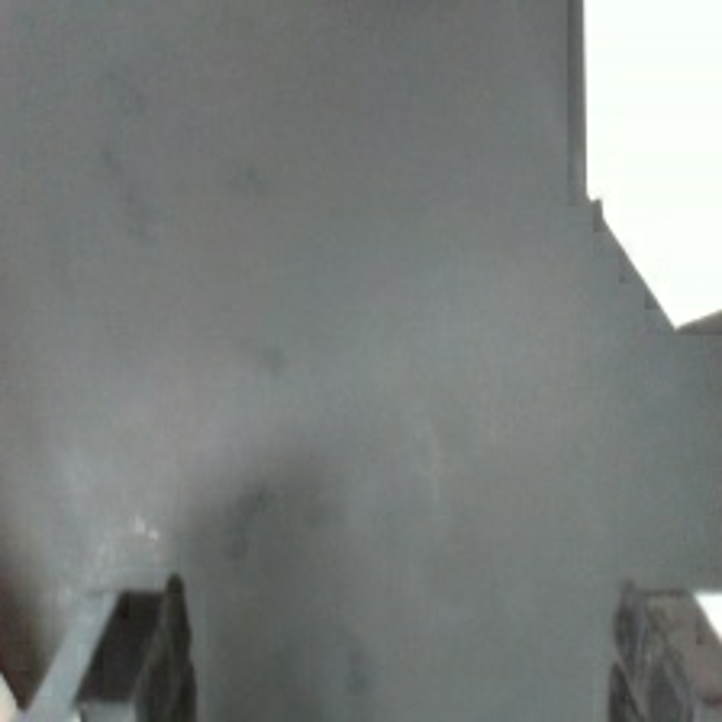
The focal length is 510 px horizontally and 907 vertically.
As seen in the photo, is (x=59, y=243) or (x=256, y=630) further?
(x=256, y=630)

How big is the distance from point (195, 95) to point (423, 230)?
0.063 m

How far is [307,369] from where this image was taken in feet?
0.500

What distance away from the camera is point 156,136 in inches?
5.16

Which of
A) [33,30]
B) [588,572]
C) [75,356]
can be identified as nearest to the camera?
[33,30]

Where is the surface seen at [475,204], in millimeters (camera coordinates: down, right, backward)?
(-23, 30, -140)

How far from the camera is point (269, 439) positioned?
0.159m

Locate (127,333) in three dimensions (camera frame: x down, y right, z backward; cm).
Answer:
(-0.4, -6.9, -14.7)

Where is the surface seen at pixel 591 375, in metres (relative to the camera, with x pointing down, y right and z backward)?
(0.003, 0.069, -0.157)

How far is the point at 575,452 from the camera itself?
16.5cm

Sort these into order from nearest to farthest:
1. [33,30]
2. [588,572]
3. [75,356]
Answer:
[33,30], [75,356], [588,572]

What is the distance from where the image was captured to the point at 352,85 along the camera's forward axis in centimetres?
13.0

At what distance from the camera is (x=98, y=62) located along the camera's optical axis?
126 millimetres

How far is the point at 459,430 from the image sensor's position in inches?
6.34

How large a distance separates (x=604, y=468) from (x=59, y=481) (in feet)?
0.572

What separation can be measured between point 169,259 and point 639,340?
138 mm

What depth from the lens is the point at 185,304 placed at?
14.5cm

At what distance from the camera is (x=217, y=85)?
12.8 centimetres

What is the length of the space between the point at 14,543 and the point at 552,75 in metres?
0.183

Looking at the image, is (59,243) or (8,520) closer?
(59,243)

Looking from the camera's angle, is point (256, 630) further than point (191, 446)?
Yes

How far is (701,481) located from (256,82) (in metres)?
0.158

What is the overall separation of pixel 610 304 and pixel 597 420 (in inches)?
0.91
